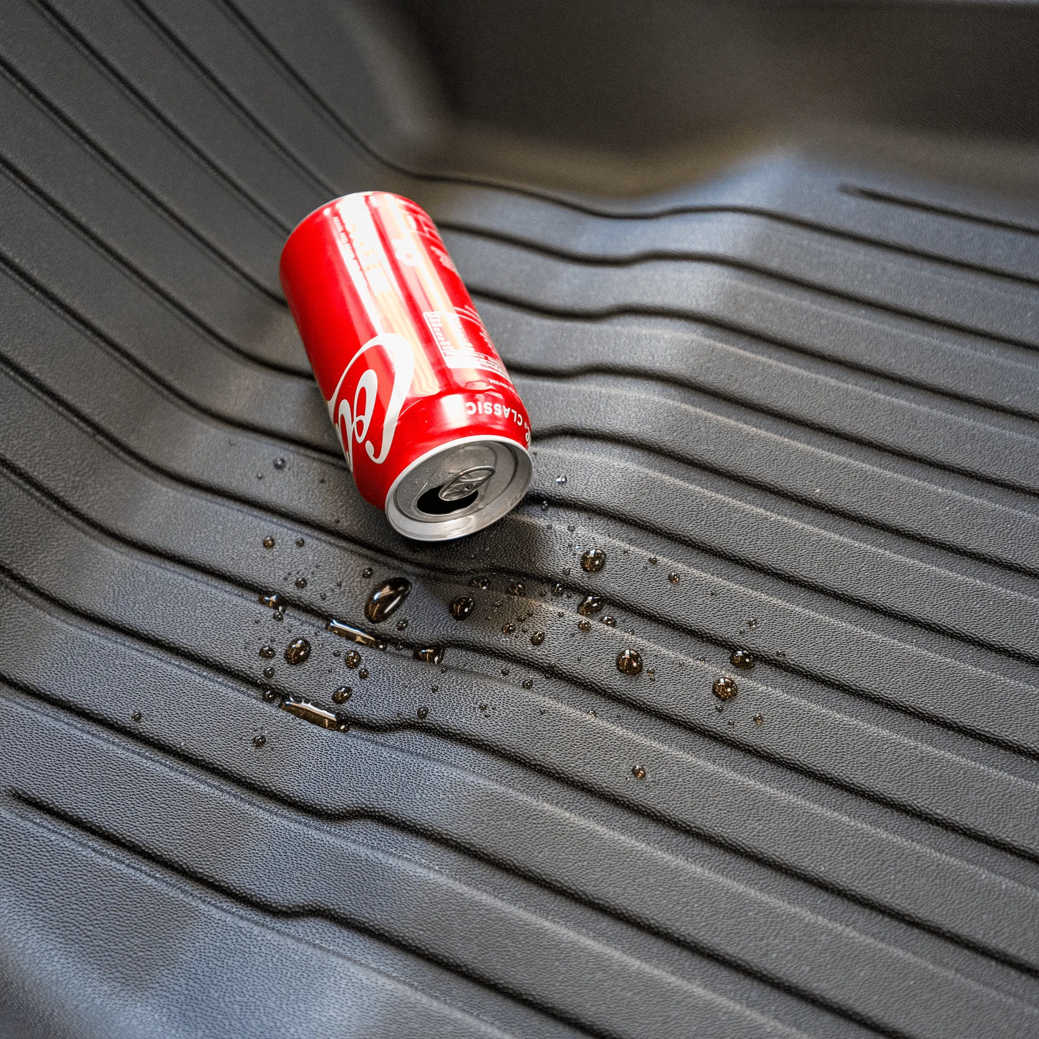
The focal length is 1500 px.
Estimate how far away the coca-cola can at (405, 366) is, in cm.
50.8
